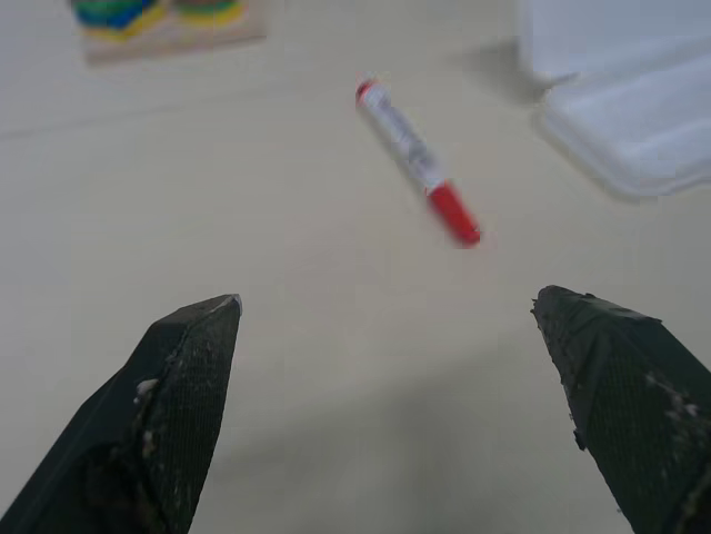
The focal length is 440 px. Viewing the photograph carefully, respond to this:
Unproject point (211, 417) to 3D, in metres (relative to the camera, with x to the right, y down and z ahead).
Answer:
(-0.026, 0.027, 0.081)

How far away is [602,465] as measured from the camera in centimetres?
7.6

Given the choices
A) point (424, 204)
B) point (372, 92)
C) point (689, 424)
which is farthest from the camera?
point (372, 92)

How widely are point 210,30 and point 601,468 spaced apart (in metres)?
0.342

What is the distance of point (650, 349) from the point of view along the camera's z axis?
0.067 metres

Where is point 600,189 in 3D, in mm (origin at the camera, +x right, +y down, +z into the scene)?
(128, -43, 226)

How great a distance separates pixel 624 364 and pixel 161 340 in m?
0.075

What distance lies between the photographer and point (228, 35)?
312 millimetres

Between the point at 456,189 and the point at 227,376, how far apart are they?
0.166 meters

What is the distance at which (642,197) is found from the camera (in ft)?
0.728

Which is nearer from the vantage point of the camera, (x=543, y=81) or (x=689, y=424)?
(x=689, y=424)

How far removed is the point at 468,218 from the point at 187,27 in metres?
0.248

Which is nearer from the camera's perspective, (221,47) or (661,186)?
(661,186)

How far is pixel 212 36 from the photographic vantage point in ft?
1.014

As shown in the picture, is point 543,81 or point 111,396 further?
point 543,81

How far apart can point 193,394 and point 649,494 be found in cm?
7.2

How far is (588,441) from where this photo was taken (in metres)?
0.080

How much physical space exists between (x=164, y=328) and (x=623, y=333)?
0.249ft

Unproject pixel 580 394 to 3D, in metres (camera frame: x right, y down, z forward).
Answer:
(0.043, 0.023, 0.082)

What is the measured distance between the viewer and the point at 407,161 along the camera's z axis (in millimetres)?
235

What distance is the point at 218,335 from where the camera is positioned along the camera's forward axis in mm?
87

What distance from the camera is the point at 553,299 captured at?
96 mm

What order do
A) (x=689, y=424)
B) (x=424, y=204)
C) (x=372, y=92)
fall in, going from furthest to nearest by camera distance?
(x=372, y=92) → (x=424, y=204) → (x=689, y=424)
